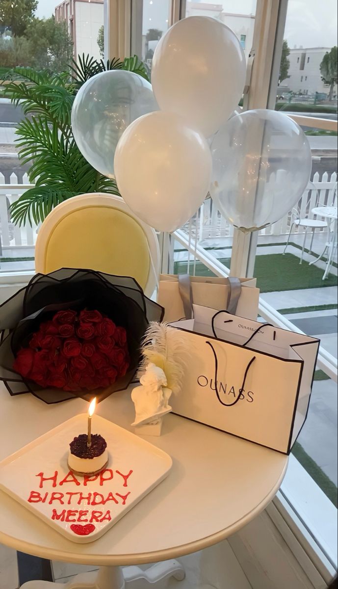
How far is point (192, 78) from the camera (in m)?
1.052
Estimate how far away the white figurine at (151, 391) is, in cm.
92.9
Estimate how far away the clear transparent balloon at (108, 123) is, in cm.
149.1
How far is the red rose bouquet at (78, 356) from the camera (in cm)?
100.1
